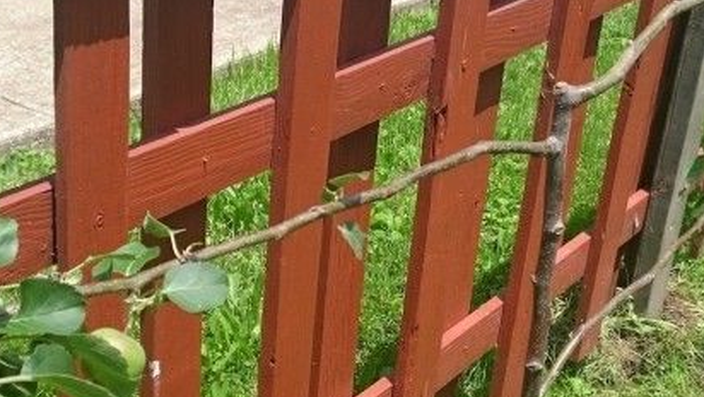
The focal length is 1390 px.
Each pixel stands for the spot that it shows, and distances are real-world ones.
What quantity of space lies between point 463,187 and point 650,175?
3.20ft

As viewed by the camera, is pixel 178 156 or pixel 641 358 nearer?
pixel 178 156

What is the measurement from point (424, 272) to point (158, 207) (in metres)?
0.75

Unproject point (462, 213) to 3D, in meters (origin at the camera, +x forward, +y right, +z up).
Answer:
(2.39, 0.19, -0.03)

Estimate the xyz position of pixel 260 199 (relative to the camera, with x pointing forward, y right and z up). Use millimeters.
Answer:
(3420, -225, -3)

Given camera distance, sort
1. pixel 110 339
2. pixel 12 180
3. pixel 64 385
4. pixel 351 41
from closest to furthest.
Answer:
pixel 64 385 < pixel 110 339 < pixel 351 41 < pixel 12 180

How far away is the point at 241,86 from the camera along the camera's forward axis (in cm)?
420

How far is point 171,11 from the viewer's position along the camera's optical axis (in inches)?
62.9

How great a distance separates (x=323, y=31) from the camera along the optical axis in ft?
5.87

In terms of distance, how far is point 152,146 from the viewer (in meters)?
1.64

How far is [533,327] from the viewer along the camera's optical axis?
1.46 meters

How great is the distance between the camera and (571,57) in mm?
2485

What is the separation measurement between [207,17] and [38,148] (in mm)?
2300

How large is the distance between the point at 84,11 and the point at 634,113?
1.71m

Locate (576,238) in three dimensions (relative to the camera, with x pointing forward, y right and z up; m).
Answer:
(3.01, 0.49, -0.09)

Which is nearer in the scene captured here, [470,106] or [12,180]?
[470,106]

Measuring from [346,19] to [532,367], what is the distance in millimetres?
689

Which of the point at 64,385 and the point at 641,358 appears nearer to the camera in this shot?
the point at 64,385

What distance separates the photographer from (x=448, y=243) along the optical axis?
7.79 ft

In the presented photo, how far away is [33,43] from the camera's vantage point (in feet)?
15.1

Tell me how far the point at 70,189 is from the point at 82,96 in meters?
0.10

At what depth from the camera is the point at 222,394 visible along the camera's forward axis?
2.66 meters

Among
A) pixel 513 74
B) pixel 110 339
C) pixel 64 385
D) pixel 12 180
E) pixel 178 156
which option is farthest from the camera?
pixel 513 74
